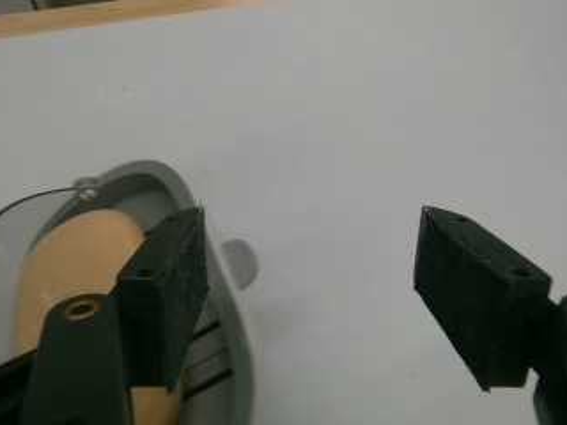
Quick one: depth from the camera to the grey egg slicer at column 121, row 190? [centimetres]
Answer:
16.5 cm.
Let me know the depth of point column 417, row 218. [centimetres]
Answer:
22.6 cm.
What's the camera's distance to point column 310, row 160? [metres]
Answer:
0.245 m.
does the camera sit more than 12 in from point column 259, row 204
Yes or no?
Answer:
No.
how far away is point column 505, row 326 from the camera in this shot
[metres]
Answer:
0.071 m.
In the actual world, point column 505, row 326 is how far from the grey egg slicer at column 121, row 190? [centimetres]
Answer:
14.9 cm.
